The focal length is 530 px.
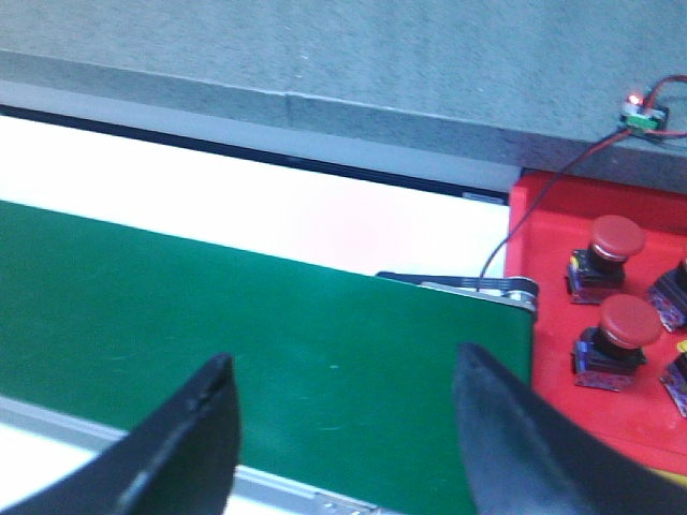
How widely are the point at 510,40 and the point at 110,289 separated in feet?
1.42

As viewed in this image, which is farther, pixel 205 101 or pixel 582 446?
pixel 205 101

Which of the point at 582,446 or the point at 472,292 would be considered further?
the point at 472,292

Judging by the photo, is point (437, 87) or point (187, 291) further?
point (437, 87)

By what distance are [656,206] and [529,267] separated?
0.12 m

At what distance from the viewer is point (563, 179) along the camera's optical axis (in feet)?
1.55

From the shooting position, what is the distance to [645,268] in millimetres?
457

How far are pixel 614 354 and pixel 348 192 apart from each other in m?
0.28

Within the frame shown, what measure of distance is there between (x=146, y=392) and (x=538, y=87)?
15.85 inches

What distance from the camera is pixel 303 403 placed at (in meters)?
0.32

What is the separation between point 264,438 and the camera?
12.06 inches

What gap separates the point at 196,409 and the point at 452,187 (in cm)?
46.5

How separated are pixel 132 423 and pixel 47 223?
0.19m

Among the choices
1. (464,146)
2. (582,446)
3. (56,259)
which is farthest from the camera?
(464,146)

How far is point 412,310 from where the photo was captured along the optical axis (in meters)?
0.36

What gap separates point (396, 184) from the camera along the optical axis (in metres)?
0.53

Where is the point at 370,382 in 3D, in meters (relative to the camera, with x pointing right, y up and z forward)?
(0.019, -0.085, 0.326)

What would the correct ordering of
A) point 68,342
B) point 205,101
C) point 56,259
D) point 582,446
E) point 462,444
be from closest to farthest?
point 582,446 < point 462,444 < point 68,342 < point 56,259 < point 205,101

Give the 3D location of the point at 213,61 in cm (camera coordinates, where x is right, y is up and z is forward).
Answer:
(-12.1, 17.4, 50.5)

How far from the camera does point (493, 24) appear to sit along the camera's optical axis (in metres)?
0.55

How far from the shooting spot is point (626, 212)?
0.48 m

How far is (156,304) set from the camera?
1.194 ft

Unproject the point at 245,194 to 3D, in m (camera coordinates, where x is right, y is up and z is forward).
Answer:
(-0.095, 0.050, 0.527)
